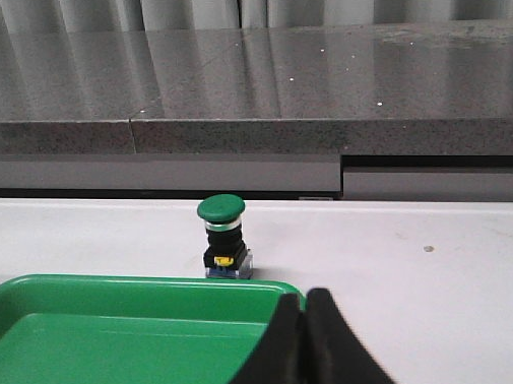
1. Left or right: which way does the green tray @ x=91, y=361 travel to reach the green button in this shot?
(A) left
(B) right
(B) right
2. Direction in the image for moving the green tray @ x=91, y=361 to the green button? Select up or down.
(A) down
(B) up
(B) up
